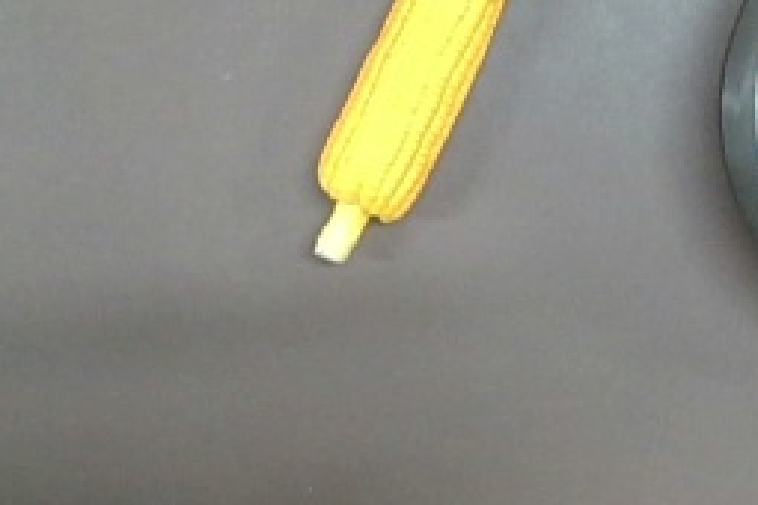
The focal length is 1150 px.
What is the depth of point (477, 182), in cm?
57.6
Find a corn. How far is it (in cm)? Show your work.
Location: (387, 138)
Opposite edges: (380, 30), (473, 77)
Size in the image = √((473 - 380)² + (77 - 30)²) = 104 px
Real size ≈ 4.8 cm
Distance = focal length · real size / size in the image = 1150 · 4.8 / 104 = 53.1 cm
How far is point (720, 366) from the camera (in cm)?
59.5
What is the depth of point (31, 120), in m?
0.571
